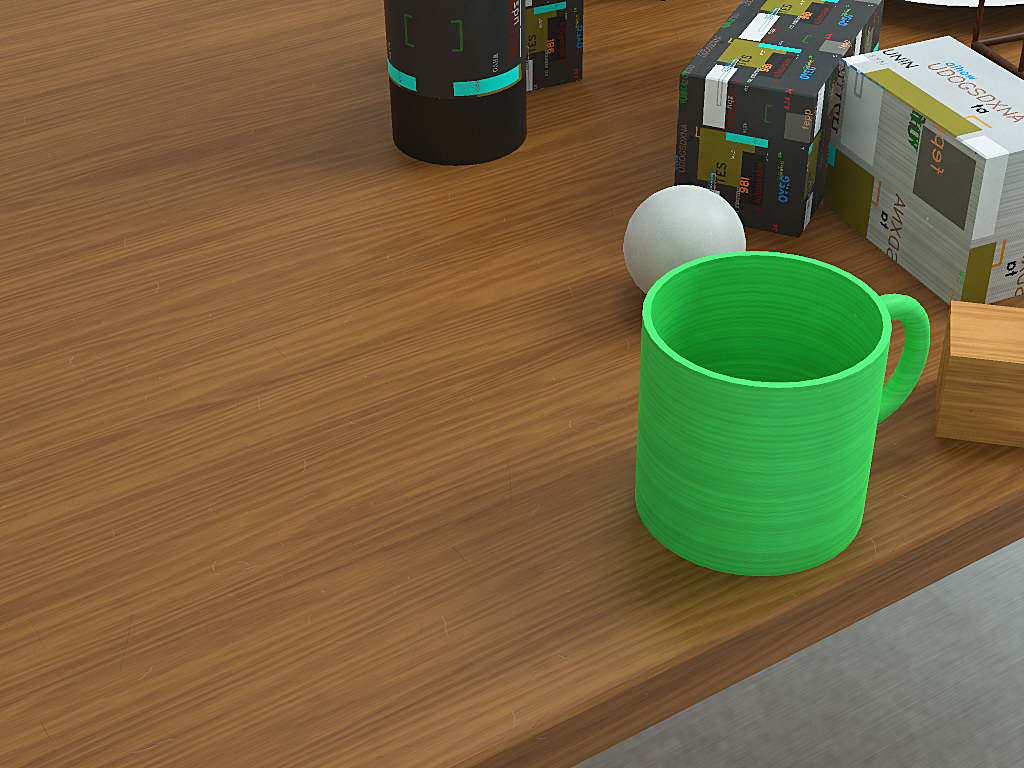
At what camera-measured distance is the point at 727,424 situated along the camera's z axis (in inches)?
21.75

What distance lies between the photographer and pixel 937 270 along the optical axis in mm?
739

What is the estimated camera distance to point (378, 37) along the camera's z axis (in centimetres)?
99.9

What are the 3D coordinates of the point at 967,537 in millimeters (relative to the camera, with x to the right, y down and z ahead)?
(181, 61, 622)

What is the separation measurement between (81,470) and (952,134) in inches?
16.05

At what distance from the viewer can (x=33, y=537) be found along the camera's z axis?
2.015 feet

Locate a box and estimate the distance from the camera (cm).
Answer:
(769,106), 75.6 cm

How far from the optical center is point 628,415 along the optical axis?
673 millimetres

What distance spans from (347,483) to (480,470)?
0.179 ft

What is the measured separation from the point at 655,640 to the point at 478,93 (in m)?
0.37

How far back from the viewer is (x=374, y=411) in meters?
0.68

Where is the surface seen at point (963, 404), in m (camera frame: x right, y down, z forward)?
(0.186, 0.008, 0.645)

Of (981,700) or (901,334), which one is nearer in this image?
(901,334)

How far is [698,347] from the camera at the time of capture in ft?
2.07

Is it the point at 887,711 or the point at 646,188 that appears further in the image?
the point at 887,711

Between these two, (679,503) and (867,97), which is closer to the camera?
(679,503)

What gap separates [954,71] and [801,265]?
0.683 ft

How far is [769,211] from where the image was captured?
2.586 ft
